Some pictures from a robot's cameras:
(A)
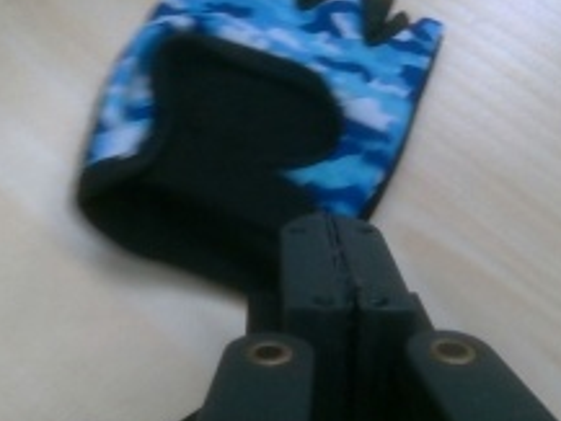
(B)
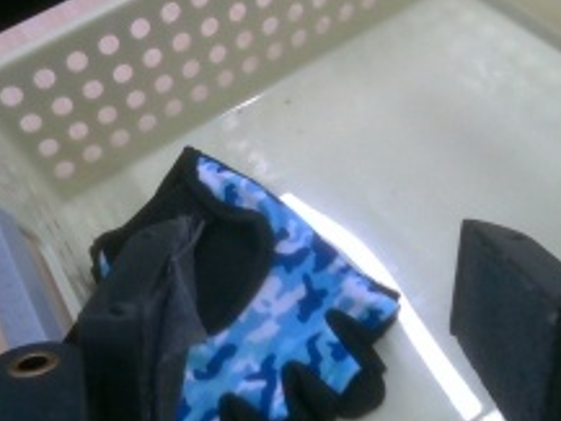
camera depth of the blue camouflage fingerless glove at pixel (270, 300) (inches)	8.2
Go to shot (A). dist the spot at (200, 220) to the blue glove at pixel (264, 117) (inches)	1.7
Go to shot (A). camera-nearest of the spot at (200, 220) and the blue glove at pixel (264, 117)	spot at (200, 220)
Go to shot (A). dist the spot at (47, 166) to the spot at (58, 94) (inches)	1.0
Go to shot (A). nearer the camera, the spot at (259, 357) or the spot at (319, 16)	spot at (259, 357)
